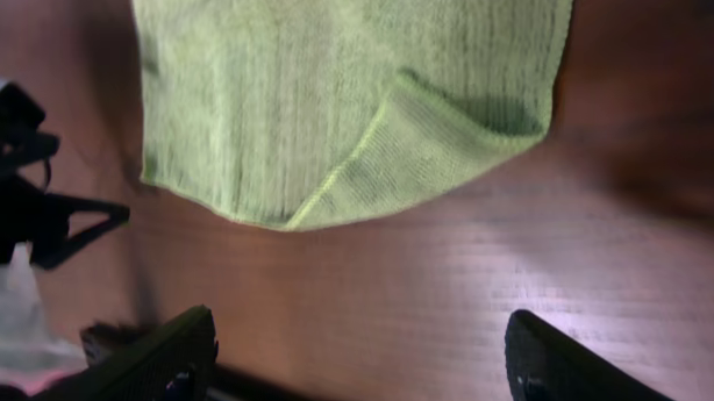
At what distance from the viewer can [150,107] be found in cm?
30.3

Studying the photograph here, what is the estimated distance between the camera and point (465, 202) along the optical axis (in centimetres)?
15.3

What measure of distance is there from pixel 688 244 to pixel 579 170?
0.120ft

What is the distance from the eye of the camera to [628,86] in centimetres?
11.3

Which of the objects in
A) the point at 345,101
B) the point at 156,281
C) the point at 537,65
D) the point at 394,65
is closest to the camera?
the point at 537,65

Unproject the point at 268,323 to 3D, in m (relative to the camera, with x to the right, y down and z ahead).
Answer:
(-0.061, 0.085, 0.261)

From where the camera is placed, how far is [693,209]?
0.109 metres

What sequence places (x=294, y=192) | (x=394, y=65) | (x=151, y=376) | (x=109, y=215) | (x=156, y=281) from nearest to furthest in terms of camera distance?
(x=151, y=376), (x=394, y=65), (x=294, y=192), (x=109, y=215), (x=156, y=281)

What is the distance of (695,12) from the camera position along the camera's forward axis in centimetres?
10.1

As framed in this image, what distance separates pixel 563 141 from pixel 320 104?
0.113 m

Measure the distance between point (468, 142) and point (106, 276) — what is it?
49.8cm

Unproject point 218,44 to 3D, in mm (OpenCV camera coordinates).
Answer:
(-86, -96, 232)

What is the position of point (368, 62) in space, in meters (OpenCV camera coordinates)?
(0.005, -0.062, 0.168)

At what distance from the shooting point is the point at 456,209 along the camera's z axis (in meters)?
0.156

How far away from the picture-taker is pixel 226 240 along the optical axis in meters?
0.274

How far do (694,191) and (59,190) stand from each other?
657 mm

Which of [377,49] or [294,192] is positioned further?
[294,192]

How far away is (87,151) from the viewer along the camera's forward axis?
421mm

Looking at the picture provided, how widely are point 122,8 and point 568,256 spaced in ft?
1.186

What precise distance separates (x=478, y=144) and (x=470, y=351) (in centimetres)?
9.3

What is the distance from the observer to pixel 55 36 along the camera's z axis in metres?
0.411

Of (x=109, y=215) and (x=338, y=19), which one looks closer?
(x=338, y=19)
